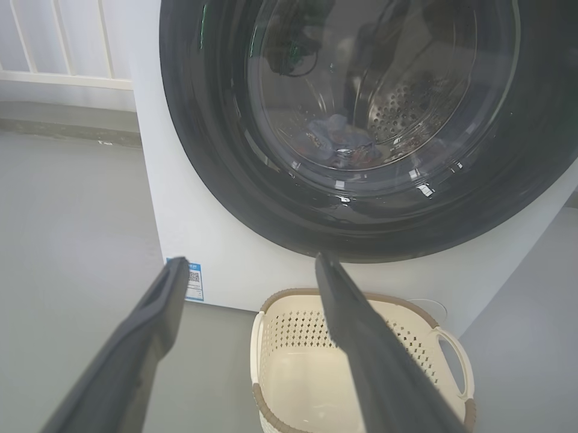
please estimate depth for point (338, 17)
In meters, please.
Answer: Approx. 0.356 meters.
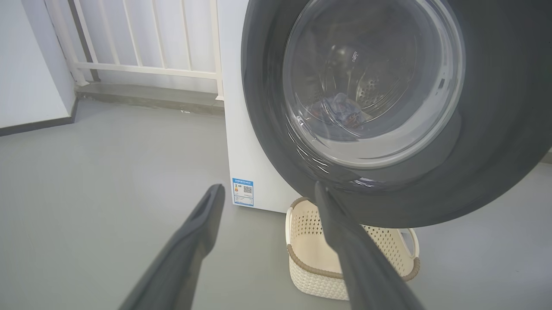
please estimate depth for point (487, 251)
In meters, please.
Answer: Approx. 0.660 meters.
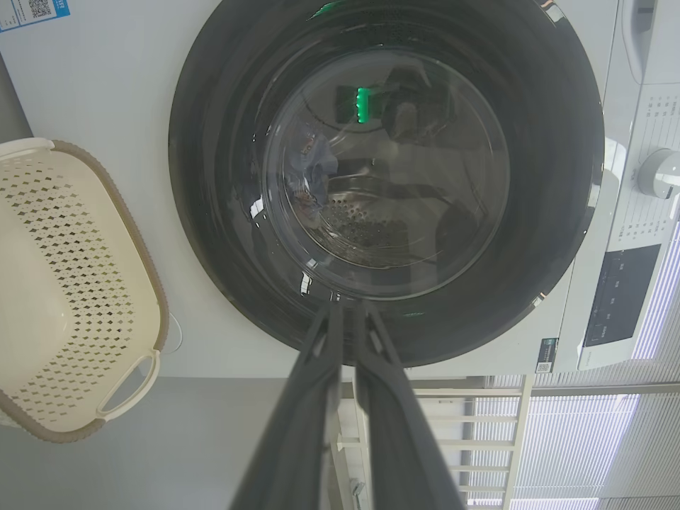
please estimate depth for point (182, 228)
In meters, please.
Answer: Approx. 0.483 meters.
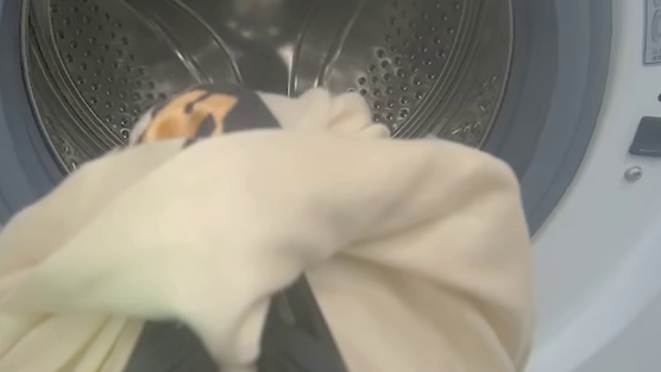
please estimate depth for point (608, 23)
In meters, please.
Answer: Approx. 0.305 meters.
